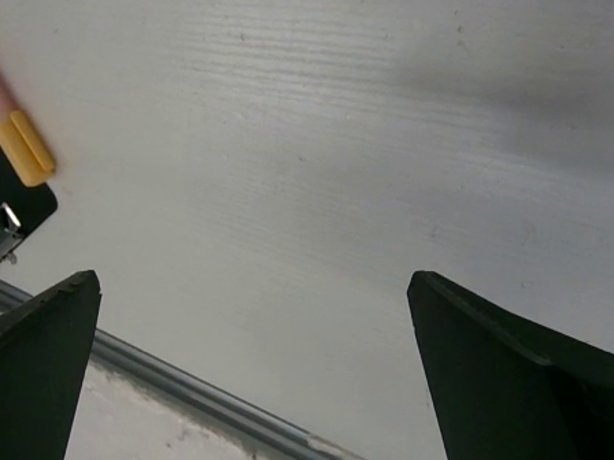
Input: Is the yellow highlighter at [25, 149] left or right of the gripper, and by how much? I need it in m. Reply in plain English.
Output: In the left-right direction, the yellow highlighter at [25, 149] is displaced from the claw by 0.138 m to the left.
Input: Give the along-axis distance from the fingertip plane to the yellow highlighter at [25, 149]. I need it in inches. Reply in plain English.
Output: The forward distance from the fingertips along the approach axis to the yellow highlighter at [25, 149] is 6.3 in.
